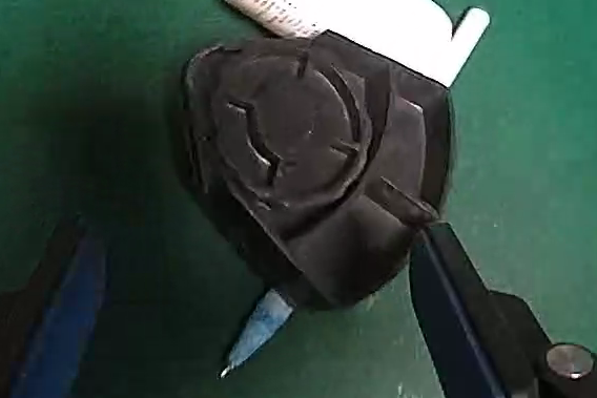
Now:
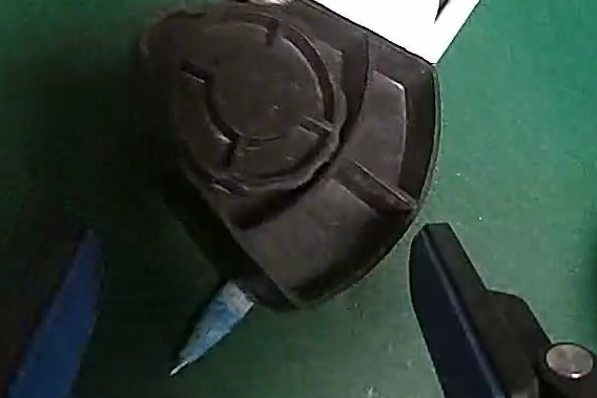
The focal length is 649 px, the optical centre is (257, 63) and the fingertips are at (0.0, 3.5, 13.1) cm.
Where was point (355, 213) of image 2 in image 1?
[384, 224]
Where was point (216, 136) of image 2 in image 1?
[258, 160]
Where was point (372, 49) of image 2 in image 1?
[393, 76]
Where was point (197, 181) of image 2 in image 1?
[243, 200]
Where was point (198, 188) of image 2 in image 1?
[244, 206]
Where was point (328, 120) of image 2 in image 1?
[356, 141]
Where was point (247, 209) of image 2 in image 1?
[288, 223]
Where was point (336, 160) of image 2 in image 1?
[364, 176]
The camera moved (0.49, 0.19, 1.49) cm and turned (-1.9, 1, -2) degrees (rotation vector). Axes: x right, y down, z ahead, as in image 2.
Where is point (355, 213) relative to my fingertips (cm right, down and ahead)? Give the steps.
In image 1: (384, 224)
Lens distortion: too large to triangulate
Depth by eye ≈ 12.6 cm
Right of the camera = (x - centre x) * depth / focal length = (355 - 257) * 12.6 / 649 = 1.9 cm
Down from the camera = (y - centre y) * depth / focal length = (213 - 63) * 12.6 / 649 = 2.9 cm
From the fingertips = (right, down, depth) - fingertips = (1.9, 2.9, 12.6) - (0.0, 3.5, 13.1) = (1.9, -0.6, -0.5) cm
Between the fingers? yes
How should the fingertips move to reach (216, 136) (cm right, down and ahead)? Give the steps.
In image 1: (258, 160)
Lens distortion: small
Without the rotation = (258, 160) rotated by (1.9, -1, 2) degrees = (244, 138)
Parallax in x = 244 - 216 = 28 px
Pixels from centre = 244 - 257 = -13 px
Depth = (focal length * move right - pixels from centre * move ahead) / parallax = (649 * 0.49 - (-13) * 1.49) / 28 = (318.01 - (-19.37)) / 28 = 337.38 / 28 = 12.0 cm
Right of the camera = (x - centre x) * depth / focal length = (216 - 257) * 12.0 / 649 = -0.8 cm
Down from the camera = (y - centre y) * depth / focal length = (136 - 63) * 12.0 / 649 = 1.3 cm
From the fingertips = (right, down, depth) - fingertips = (-0.8, 1.3, 12.0) - (0.0, 3.5, 13.1) = (-0.8, -2.2, -1.1) cm
Between the fingers? no
